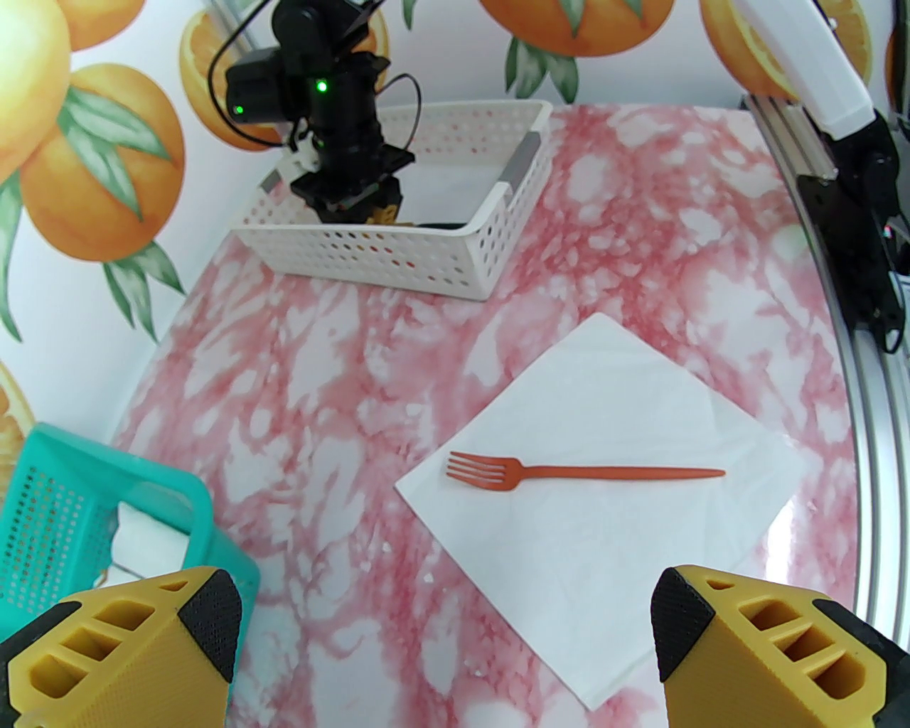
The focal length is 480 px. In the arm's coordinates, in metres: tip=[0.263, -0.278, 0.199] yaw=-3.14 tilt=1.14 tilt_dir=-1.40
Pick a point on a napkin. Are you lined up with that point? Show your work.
Napkin: at (570, 559)
Going straight down, the gripper lands at: (539, 634)
Gap right in the picture ≈ 0.023 m
Gap up in the picture ≈ 0.043 m
Picture right, in the arm's axes = (cos(yaw), sin(yaw)) = (cos(-3.14), sin(-3.14)) = (-1.000, -0.002)
Picture up, in the arm's axes = (-sin(yaw), cos(yaw)) = (0.002, -1.000)
Move = gap right * picture right + gap up * picture up = 0.023 * (-1.000, -0.002) + 0.043 * (0.002, -1.000) = (-0.023, -0.043) m
New position = tip + move = (0.263, -0.278) + (-0.023, -0.043) = (0.240, -0.321) m
Length of the move = sqrt((-0.023)^2 + (-0.043)^2) = 0.049 m
Lined up (within 0.02 m)? 0.049 >= 0.02, so no
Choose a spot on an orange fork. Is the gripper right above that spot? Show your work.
Orange fork: at (491, 473)
Going straight down, the gripper lands at: (539, 634)
Gap right in the picture ≈ -0.020 m
Gap up in the picture ≈ 0.107 m
Picture right, in the arm's axes = (cos(yaw), sin(yaw)) = (cos(-3.14), sin(-3.14)) = (-1.000, -0.002)
Picture up, in the arm's axes = (-sin(yaw), cos(yaw)) = (0.002, -1.000)
Move = gap right * picture right + gap up * picture up = -0.020 * (-1.000, -0.002) + 0.107 * (0.002, -1.000) = (0.020, -0.107) m
New position = tip + move = (0.263, -0.278) + (0.020, -0.107) = (0.283, -0.385) m
Length of the move = sqrt(0.020^2 + (-0.107)^2) = 0.109 m
Lined up (within 0.02 m)? 0.109 >= 0.02, so no
